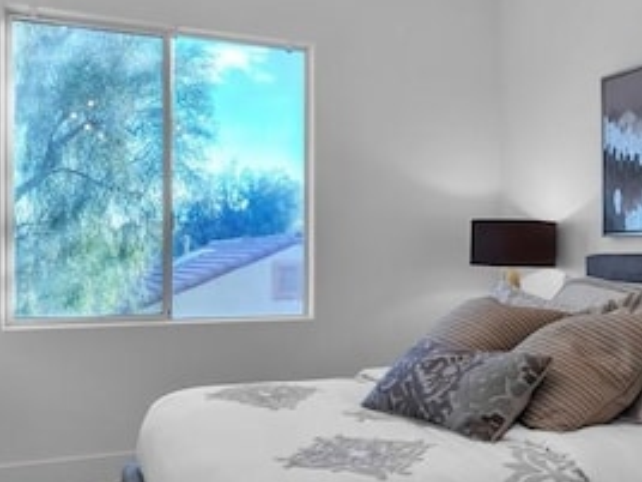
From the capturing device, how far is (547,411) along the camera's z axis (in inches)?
75.0

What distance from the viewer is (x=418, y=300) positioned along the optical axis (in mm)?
4211

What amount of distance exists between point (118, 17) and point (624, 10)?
2497 mm

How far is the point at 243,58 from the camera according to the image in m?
4.05

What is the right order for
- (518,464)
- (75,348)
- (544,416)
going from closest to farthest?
(518,464), (544,416), (75,348)

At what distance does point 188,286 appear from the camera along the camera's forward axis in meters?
3.89

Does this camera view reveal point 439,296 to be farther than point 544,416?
Yes

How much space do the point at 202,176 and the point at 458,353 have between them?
2141 millimetres

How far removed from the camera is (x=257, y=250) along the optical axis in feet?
13.2

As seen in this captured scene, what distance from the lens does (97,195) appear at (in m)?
3.76

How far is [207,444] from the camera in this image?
1.89 meters

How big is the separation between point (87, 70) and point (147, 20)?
1.30ft

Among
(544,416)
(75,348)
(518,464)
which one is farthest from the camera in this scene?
(75,348)

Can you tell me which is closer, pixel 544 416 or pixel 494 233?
pixel 544 416

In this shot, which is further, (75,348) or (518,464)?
(75,348)

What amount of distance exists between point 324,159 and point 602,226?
5.11 feet

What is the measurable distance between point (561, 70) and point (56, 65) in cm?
261

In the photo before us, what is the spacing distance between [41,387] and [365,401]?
197 centimetres

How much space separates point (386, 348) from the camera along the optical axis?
4153 mm

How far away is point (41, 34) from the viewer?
12.1 feet

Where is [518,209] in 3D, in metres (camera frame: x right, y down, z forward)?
(1.19, -0.18, 4.16)

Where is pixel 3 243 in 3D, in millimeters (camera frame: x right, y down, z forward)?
(-1485, 19, 3555)

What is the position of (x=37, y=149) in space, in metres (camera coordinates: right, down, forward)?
(-1.37, -0.44, 3.68)
